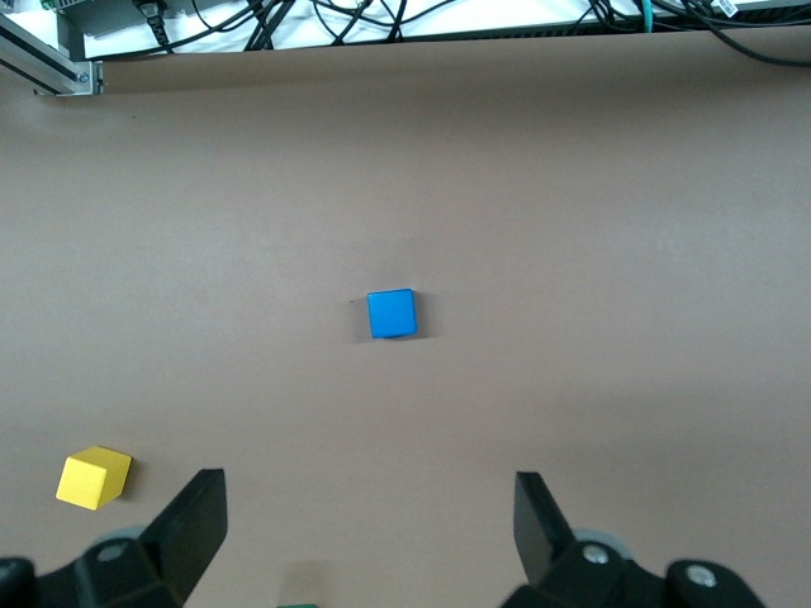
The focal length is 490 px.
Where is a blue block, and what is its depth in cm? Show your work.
Location: (393, 310)
Opposite edges: (389, 292), (395, 336)
Size in the image = √((395 − 389)² + (336 − 292)²) = 44 px
Actual size ≈ 4.8 cm
Distance from the camera = focal length × actual size / size in the image = 490 × 4.8 / 44 = 53.5 cm
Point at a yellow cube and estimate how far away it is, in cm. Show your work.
Location: (94, 474)
Opposite edges: (84, 507), (103, 447)
Size in the image = √((103 − 84)² + (507 − 447)²) = 63 px
Actual size ≈ 6.9 cm
Distance from the camera = focal length × actual size / size in the image = 490 × 6.9 / 63 = 53.7 cm
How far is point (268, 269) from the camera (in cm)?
59.2
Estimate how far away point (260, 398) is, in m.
0.59
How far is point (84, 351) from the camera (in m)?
0.60
